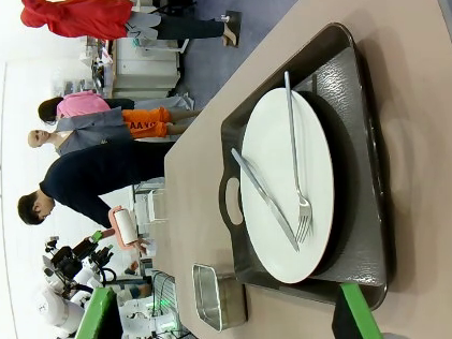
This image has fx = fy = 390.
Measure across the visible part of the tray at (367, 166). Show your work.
Actual size ≈ 29.9 cm
Opposite edges: (292, 57), (312, 297)
Apparent size = √((312 − 292)² + (297 − 57)²) = 241 px
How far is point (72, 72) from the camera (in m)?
5.12
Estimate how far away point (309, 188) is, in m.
0.46
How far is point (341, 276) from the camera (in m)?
0.43
